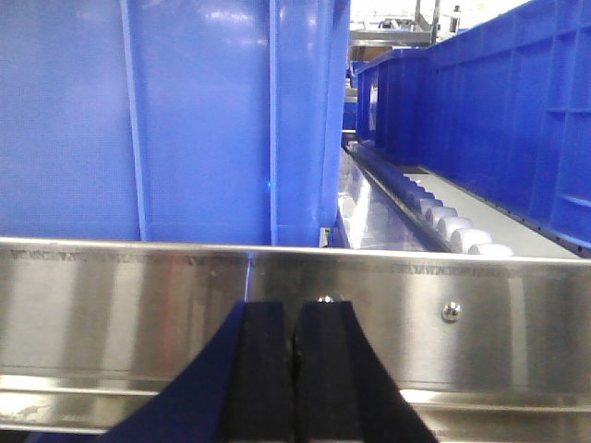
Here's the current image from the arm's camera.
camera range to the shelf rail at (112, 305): 0.22 metres
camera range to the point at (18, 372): 0.22 metres
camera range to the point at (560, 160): 0.28 metres
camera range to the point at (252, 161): 0.23 metres
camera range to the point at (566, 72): 0.27 metres
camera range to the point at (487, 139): 0.40 metres
